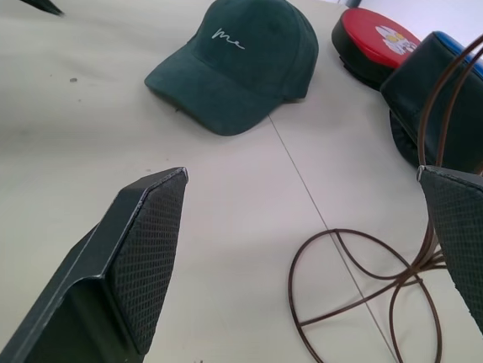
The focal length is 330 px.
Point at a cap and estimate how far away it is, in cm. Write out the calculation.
Location: (247, 60)
Edge pixels: (199, 26), (282, 101)
Span in the image = sqrt((282 - 199)^2 + (101 - 26)^2) = 112 px
Actual span: about 15.1 cm
Distance from the camera = focal length * actual span / span in the image = 330 * 15.1 / 112 = 44.5 cm
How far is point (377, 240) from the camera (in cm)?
38.5
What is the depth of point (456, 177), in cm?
8.6
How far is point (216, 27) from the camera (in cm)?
43.0
